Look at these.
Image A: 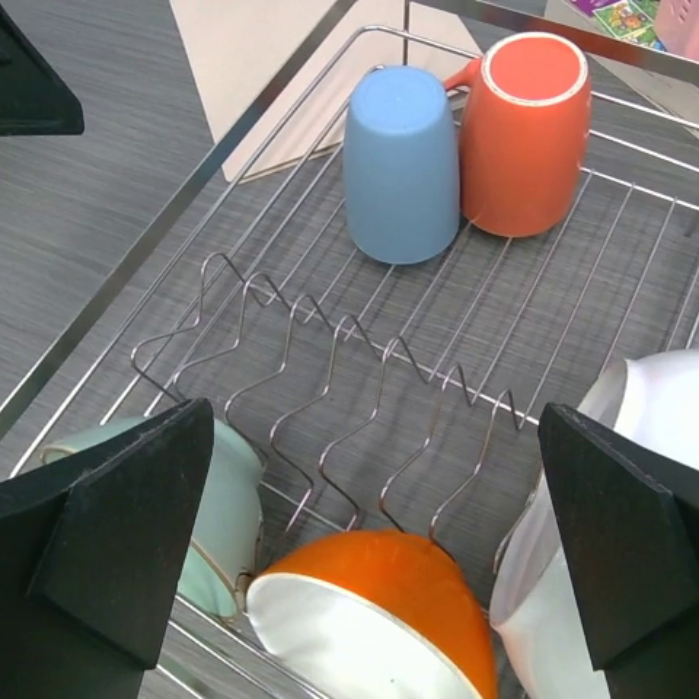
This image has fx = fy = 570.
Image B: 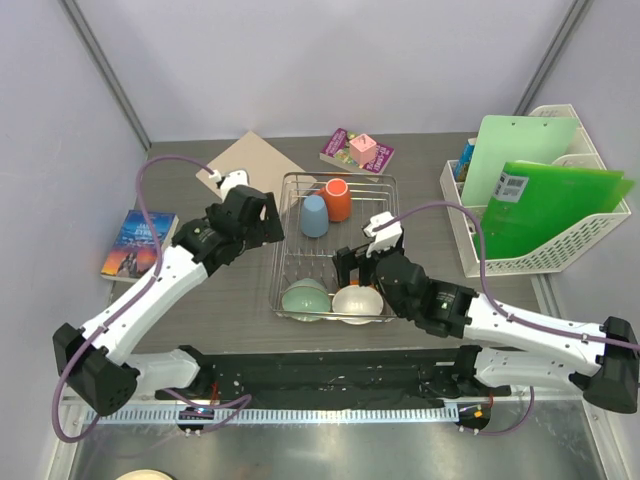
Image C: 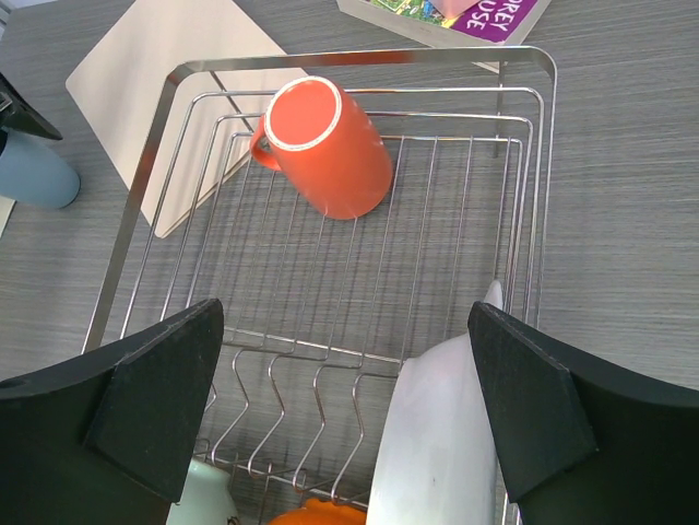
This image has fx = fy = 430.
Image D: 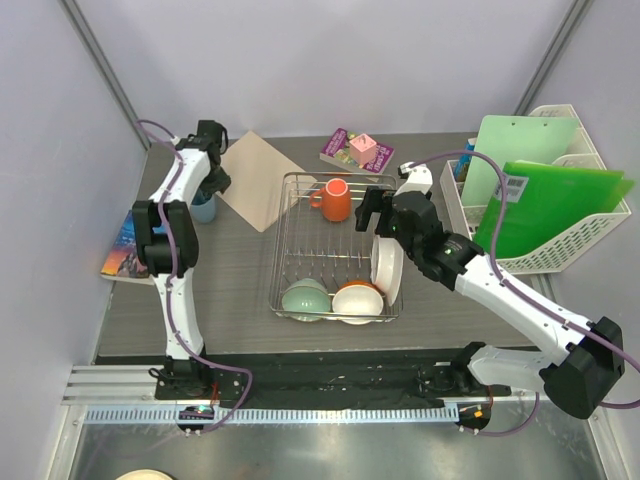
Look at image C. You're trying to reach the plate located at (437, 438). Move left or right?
right
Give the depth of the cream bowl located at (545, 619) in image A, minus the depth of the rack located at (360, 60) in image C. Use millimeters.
-139 millimeters
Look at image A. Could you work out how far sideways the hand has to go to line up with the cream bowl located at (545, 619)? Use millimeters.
53 millimeters to the right
